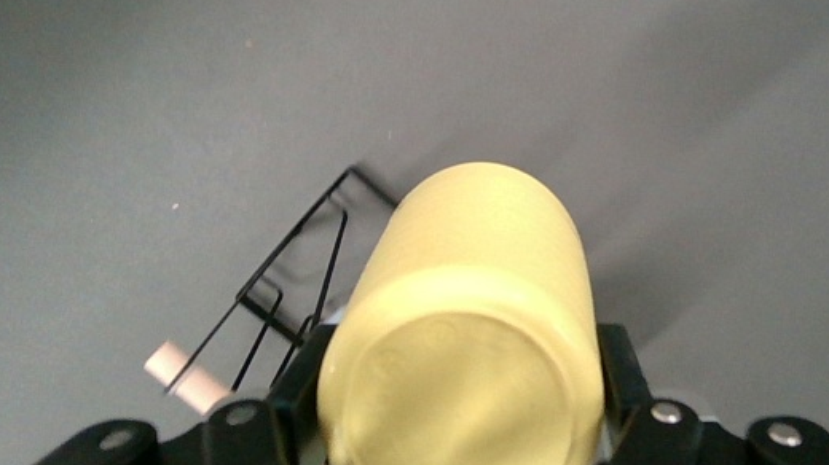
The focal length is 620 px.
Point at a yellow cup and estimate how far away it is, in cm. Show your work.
Pixel: (459, 389)
Endpoints: (332, 343), (595, 343)
Span in the image = 595 − 332 = 263 px
Physical span ≈ 5.6 cm
Distance from the camera = focal length × physical span ÷ span in the image = 620 × 5.6 ÷ 263 = 13.2 cm
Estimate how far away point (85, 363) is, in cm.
46.4
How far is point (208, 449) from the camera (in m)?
0.10
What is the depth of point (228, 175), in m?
0.43
